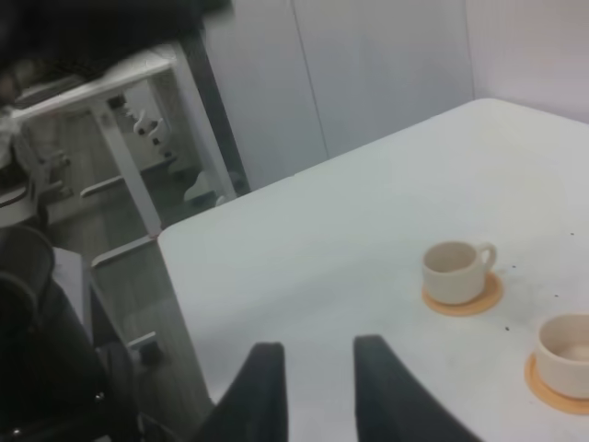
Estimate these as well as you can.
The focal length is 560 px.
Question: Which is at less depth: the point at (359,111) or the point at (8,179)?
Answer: the point at (359,111)

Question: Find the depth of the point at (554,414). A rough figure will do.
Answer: 41 centimetres

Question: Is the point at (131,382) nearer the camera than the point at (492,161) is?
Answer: yes

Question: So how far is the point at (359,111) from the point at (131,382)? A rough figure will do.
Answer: 86 centimetres

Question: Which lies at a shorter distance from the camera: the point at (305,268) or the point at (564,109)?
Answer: the point at (305,268)

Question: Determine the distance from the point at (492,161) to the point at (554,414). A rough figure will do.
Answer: 43 centimetres

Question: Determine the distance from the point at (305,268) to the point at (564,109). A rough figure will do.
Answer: 50 centimetres

